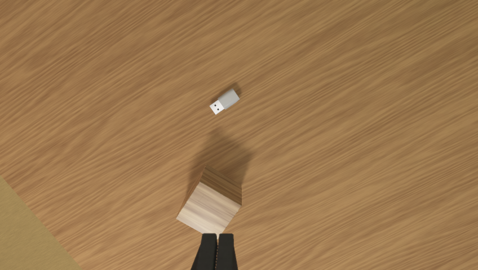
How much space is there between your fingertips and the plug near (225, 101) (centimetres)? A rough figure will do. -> 18 centimeters
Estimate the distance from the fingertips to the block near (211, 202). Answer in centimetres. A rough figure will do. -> 15 centimeters
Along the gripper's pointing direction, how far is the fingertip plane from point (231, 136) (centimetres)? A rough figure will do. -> 17 centimeters
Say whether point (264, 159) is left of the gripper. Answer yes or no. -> no
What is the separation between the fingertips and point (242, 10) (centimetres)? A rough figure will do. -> 23 centimeters
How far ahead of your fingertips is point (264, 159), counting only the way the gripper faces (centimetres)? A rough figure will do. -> 17 centimeters
